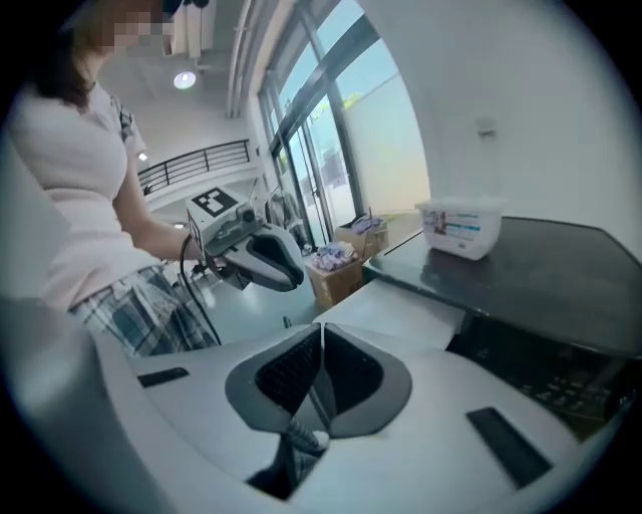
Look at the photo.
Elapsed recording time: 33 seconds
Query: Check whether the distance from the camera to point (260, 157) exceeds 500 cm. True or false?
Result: False
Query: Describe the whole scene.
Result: A fisheye view from a gripper shows a person in a light top and plaid skirt holding a similar gripper with a black-and-white square marker on it. To the right, a translucent white tub sits on a glossy black surface. Behind them are cardboard boxes with things in them, tall windows and an upper level with a dark railing.
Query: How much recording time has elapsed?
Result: 33 seconds
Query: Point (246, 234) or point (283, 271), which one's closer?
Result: Point (283, 271)
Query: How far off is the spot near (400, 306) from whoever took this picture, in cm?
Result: Approximately 21.5 cm
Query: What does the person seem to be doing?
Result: Operating a hand-held gripper device
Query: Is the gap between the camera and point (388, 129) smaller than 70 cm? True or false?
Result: False
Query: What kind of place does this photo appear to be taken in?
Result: A bright indoor room with tall windows
